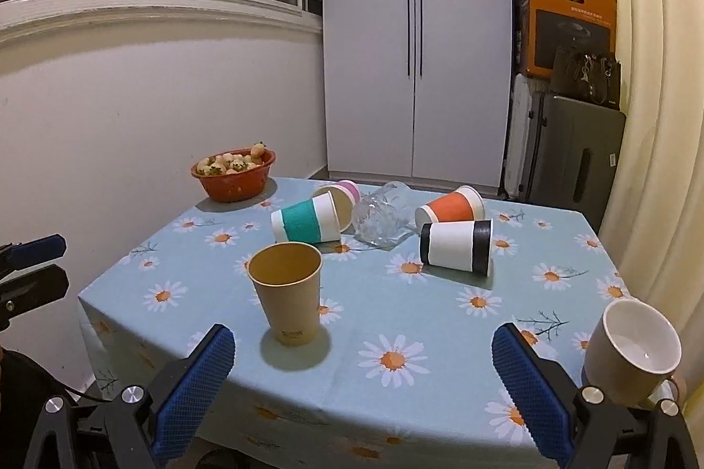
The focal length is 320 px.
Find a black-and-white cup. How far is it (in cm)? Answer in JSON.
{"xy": [457, 246], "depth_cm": 38.0}
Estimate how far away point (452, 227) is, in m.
0.39
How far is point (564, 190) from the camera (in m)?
1.07
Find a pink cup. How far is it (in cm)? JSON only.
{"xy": [342, 194], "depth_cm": 47.7}
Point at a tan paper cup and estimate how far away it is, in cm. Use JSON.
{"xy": [289, 293], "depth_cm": 26.4}
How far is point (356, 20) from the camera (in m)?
1.41
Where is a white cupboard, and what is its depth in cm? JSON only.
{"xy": [418, 39], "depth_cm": 138.7}
